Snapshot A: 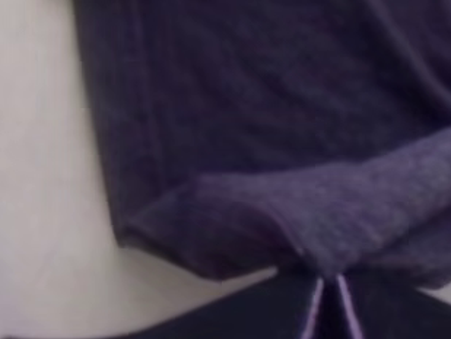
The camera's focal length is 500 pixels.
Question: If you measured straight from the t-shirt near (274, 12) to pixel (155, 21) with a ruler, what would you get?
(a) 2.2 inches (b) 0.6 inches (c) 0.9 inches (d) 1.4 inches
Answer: a

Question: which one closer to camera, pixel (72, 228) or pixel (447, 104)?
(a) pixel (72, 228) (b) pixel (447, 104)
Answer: a

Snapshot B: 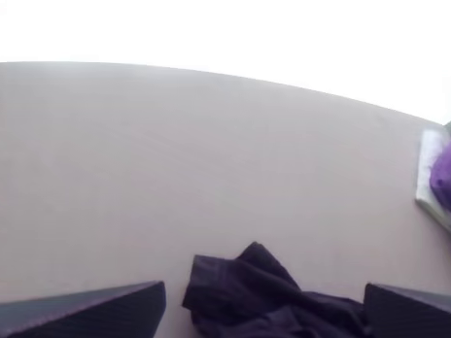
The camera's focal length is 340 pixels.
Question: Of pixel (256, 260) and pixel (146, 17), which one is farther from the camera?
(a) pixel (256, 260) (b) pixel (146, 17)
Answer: b

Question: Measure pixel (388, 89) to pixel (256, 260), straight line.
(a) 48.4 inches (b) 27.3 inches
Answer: b

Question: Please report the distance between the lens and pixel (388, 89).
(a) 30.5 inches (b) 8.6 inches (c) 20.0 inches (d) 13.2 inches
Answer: a

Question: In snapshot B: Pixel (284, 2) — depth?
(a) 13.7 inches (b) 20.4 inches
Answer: b

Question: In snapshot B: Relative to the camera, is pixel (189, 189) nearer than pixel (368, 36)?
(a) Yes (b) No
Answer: a

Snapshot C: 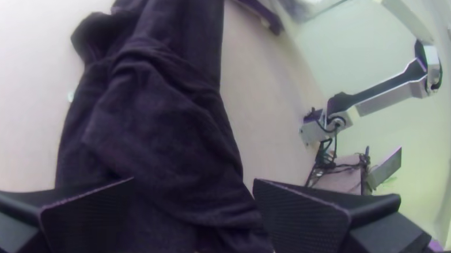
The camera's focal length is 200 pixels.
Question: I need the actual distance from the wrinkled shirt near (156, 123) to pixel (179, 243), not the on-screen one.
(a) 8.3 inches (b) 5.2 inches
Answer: b

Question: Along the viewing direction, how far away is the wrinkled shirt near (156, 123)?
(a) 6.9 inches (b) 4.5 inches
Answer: a

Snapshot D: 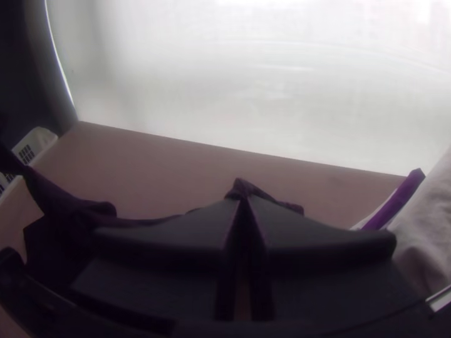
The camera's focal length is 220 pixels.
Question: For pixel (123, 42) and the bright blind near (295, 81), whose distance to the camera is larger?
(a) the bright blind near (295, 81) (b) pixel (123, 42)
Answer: b

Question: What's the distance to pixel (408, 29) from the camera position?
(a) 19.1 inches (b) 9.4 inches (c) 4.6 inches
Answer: b

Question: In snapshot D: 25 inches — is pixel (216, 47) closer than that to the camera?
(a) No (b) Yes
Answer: b

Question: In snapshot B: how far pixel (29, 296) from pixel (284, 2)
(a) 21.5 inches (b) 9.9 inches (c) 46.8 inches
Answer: a

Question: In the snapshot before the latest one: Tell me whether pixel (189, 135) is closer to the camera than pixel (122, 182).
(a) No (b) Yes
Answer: a

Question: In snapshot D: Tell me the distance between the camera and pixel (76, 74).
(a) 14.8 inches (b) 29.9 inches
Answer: b

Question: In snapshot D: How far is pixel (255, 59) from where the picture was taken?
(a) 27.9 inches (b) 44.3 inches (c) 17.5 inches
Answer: c

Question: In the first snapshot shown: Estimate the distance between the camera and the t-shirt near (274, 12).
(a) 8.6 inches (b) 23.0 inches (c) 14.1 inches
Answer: a

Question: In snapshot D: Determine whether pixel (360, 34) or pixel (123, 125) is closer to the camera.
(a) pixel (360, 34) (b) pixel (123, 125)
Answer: a

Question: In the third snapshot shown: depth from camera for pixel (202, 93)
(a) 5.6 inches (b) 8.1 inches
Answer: b

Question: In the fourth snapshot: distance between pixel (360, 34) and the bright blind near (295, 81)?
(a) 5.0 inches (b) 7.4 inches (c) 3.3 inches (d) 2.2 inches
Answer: b

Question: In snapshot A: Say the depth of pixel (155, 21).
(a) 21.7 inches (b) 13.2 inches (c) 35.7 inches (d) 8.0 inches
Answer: d

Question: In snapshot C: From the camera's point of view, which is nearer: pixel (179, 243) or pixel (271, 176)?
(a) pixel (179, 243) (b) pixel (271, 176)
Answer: a

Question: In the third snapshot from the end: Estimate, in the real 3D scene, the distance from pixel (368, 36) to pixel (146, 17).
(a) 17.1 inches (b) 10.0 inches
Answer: a

